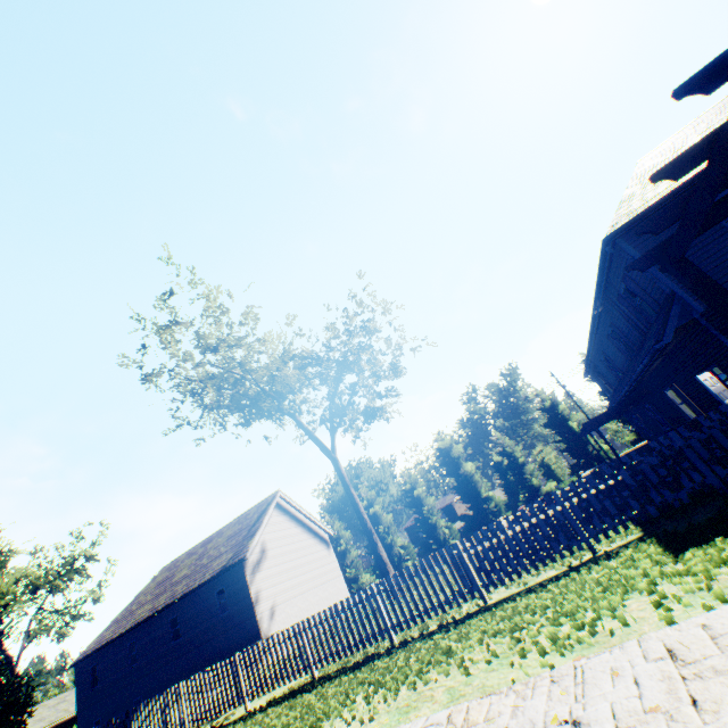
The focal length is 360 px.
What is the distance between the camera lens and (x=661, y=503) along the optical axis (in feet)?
24.2

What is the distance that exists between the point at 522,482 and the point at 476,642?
32.2 meters

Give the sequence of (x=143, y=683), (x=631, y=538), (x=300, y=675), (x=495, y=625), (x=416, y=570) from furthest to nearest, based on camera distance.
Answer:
1. (x=143, y=683)
2. (x=300, y=675)
3. (x=416, y=570)
4. (x=631, y=538)
5. (x=495, y=625)

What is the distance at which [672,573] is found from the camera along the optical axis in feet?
15.4

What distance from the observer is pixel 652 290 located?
1182cm

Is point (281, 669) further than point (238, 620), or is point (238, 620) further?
point (238, 620)

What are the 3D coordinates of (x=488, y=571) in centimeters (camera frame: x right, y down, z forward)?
(291, 485, 851)

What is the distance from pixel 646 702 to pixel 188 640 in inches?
1223

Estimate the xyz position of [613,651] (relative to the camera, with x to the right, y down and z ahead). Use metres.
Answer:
(2.46, 2.83, 3.59)

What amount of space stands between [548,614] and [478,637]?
122 centimetres

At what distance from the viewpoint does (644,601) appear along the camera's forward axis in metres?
4.45

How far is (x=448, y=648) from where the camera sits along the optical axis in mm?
6434

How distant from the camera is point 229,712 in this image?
39.3 ft

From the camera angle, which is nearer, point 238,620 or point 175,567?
point 238,620

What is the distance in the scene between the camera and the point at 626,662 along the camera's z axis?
3.30 metres

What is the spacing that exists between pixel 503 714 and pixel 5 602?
23.0 m

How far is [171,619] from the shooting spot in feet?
86.4

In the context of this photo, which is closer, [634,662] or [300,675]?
[634,662]

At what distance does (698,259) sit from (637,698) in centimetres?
1229

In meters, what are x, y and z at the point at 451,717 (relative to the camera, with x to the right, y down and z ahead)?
(0.95, 3.86, 3.98)

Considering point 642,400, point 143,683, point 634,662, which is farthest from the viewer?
point 143,683

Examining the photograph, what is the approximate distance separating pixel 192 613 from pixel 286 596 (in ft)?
21.5

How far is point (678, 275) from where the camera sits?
13.3ft
